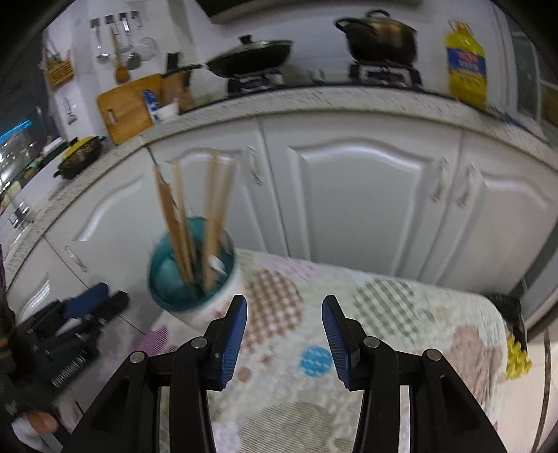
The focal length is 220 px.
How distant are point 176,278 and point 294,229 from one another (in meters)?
0.423

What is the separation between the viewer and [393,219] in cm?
48.1

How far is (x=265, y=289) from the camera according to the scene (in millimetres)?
341

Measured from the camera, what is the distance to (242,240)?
783 millimetres

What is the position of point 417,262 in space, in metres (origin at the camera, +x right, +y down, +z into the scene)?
(0.401, 0.044, 0.541)

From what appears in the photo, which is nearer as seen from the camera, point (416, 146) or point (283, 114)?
point (416, 146)

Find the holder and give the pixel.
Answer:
[198, 284]

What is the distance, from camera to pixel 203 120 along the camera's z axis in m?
0.437

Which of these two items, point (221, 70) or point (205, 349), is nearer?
point (205, 349)

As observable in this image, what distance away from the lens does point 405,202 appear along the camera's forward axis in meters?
0.434

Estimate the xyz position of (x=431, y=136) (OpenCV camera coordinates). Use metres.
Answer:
(0.294, -0.216, 0.301)

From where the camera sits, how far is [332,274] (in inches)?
13.28

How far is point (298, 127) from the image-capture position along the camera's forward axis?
0.407 meters

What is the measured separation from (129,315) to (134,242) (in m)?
0.270

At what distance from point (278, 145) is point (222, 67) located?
0.405m

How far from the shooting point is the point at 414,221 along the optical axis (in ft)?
1.499

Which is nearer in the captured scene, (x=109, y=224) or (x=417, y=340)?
(x=417, y=340)

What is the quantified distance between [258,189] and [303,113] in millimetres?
254
